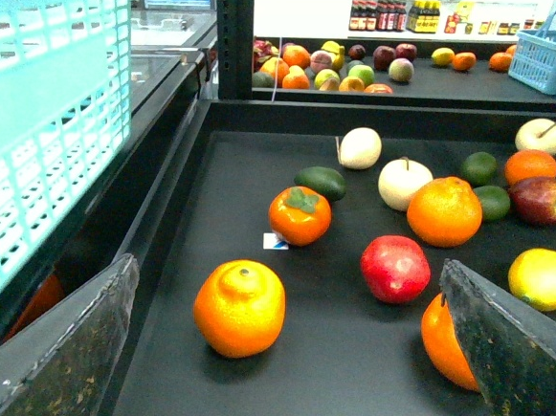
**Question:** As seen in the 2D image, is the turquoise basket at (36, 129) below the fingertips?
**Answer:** no

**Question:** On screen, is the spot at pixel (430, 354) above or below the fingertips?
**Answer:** below

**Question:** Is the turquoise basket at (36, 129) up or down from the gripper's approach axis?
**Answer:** down

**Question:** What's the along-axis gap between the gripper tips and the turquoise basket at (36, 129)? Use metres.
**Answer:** 0.173 metres

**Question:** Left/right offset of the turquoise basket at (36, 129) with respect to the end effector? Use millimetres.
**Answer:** 160 millimetres left

